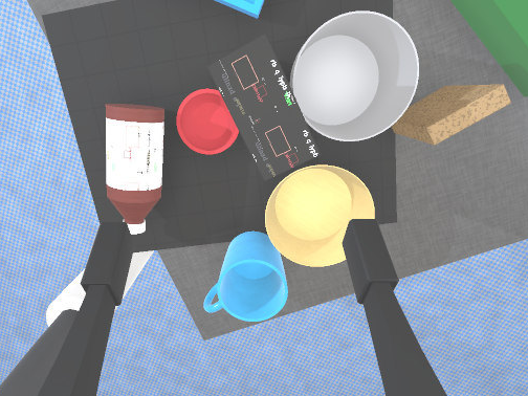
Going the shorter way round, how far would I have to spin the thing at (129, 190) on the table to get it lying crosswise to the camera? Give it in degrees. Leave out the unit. 83
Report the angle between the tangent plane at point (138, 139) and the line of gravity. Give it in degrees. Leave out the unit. 65
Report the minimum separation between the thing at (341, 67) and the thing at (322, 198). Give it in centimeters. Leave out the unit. 3.6
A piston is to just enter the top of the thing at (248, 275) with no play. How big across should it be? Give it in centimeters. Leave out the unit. 7.8
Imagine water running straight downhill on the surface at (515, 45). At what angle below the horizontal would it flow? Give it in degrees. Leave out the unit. 90
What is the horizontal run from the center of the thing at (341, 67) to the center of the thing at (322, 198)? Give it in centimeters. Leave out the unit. 16.1
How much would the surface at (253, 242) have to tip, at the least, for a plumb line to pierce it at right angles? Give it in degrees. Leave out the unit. 87
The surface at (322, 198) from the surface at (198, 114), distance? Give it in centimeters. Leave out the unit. 20.0
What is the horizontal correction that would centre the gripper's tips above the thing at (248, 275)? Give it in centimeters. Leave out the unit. 18.4
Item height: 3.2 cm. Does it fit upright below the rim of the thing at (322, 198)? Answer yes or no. Yes
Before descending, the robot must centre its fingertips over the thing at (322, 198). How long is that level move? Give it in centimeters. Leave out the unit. 13.4
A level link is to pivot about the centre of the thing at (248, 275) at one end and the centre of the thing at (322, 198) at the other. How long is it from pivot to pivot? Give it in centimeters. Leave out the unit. 11.3
